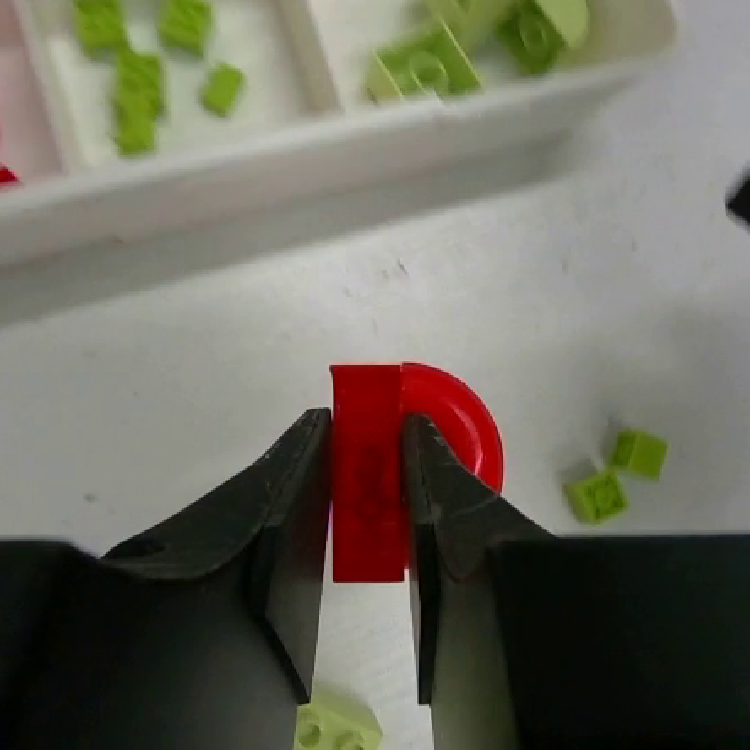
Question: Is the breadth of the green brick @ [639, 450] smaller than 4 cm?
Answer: yes

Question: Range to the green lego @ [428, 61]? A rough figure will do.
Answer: 25 cm

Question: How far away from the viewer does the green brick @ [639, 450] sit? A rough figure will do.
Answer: 26 cm

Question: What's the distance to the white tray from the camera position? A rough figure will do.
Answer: 24 cm

